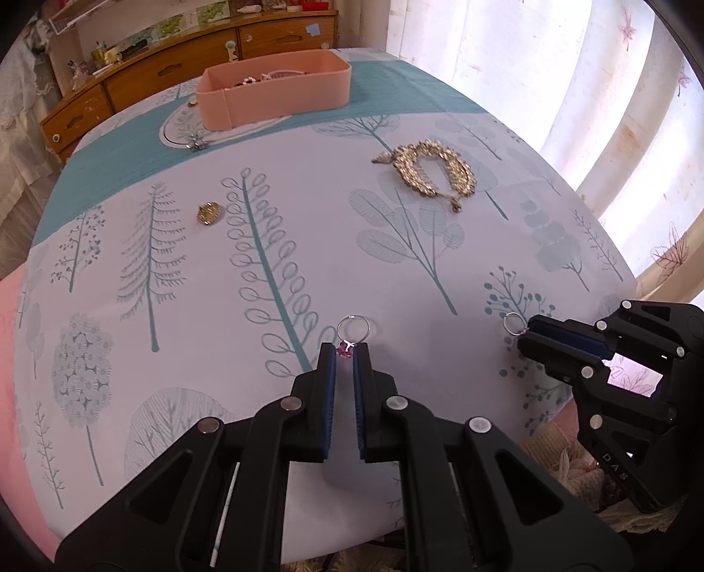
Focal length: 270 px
Who's farther from the camera here, the pink stone at <352, 332> or the small gold brooch at <209, 212>? -> the small gold brooch
Tell me which of the tree-patterned cloth at <308, 229> and the gold hair comb at <434, 174> sits nearer to the lens. -> the tree-patterned cloth
Report the depth value at the surface at <487, 328>. Round it. Don't use digits. -> six inches
is the pink tray at <282, 95> behind the surface at <199, 220> depth-wise -> yes
Quick one: the surface at <361, 233> or the surface at <312, 362>, which is farther out from the camera? -> the surface at <361, 233>
what is distance of the surface at <390, 333> to the camera
Round it. Don't use digits. -> six inches
distance from camera to the surface at <573, 223>? Round it. Don't use digits. -> eight inches
The surface at <218, 270> is how far from the camera? Round it. Don't use digits. -> six inches
